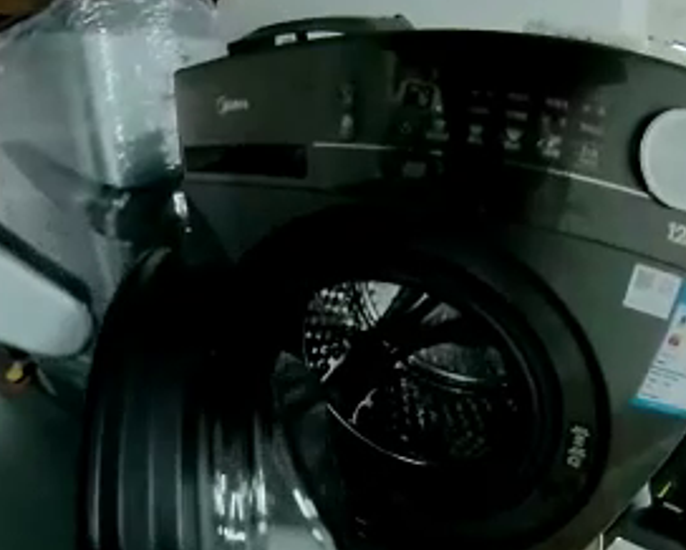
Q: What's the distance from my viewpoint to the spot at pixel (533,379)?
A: 34.5 cm
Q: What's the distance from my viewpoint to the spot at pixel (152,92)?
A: 69.6 cm
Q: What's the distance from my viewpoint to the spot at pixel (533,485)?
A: 37.5 cm
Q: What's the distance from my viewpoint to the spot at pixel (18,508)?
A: 64.9 cm
